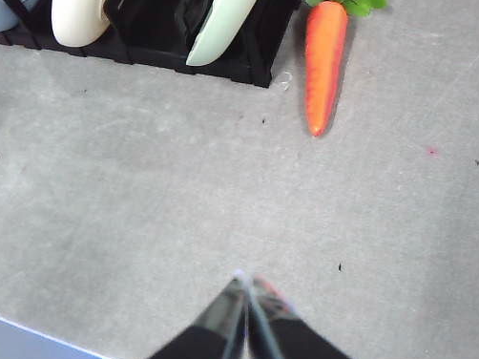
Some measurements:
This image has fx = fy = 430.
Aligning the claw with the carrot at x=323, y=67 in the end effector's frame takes 73 mm to the right and 45 mm up.
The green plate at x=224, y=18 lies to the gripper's left.
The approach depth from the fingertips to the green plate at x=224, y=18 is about 260 mm.
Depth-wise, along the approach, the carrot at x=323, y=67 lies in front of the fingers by 311 mm.
